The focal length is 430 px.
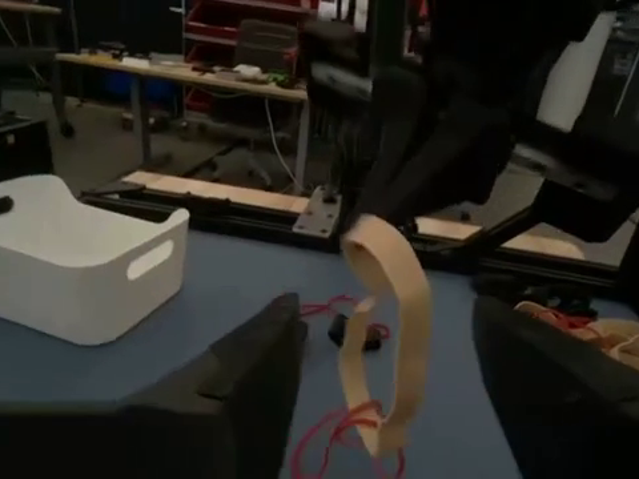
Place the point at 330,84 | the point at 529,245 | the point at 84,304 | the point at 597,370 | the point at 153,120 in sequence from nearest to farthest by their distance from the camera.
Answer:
the point at 597,370 → the point at 330,84 → the point at 84,304 → the point at 529,245 → the point at 153,120

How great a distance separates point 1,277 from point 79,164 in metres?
3.09

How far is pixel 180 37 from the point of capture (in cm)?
331.9

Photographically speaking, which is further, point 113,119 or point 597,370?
point 113,119

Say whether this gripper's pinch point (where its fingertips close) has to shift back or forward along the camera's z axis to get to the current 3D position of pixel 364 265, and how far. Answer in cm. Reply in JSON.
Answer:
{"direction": "forward", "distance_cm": 5.9}

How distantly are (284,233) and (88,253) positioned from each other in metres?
0.22

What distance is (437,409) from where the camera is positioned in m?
0.34

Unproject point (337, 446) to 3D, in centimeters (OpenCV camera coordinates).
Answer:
(1.3, 14.5, 30.0)

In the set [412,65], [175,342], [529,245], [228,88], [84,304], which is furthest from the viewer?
[228,88]

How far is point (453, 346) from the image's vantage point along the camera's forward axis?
41.1 cm

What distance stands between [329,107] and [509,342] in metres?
0.21

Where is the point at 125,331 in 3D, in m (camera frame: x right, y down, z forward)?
(-0.169, 0.081, 0.389)

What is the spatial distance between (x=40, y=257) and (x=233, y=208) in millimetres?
298

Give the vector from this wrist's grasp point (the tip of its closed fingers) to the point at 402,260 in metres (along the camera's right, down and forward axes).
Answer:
(0.011, -0.013, 0.044)

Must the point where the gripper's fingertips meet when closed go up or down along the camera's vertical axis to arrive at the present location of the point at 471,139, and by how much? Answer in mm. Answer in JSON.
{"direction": "up", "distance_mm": 64}

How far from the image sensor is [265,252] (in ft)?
1.80

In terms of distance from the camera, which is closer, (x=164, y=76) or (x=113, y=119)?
(x=164, y=76)

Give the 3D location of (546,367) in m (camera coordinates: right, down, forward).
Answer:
(0.039, 0.022, 0.071)

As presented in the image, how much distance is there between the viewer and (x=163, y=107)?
3740mm

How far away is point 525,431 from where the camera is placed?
0.08 m

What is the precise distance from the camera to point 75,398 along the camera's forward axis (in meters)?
0.32

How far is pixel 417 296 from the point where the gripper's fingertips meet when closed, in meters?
0.04

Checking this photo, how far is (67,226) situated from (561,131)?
0.48 m

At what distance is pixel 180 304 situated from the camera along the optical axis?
0.43 m

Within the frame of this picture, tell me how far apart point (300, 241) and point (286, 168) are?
269.1cm

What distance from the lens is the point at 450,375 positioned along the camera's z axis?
37.4 cm

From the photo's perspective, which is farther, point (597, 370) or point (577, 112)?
point (577, 112)
